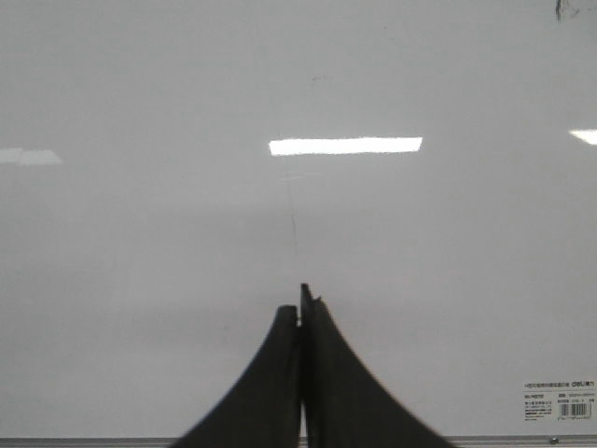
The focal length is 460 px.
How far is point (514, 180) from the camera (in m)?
0.306
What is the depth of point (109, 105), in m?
0.316
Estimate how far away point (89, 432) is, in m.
0.328
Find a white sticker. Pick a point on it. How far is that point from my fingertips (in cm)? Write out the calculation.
Where the fingertips would meet: at (307, 339), depth ≈ 11.7 cm
White sticker: at (564, 400), depth ≈ 31.0 cm
Ahead = object depth − fingertip depth = 31.0 − 11.7 = 19.3 cm
Right of the fingertips ≈ 17.7 cm
Down from the fingertips ≈ 9.4 cm
Total distance = √(ahead² + right² + down²) = √(19.3² + 17.7² + 9.4²) = 27.8 cm
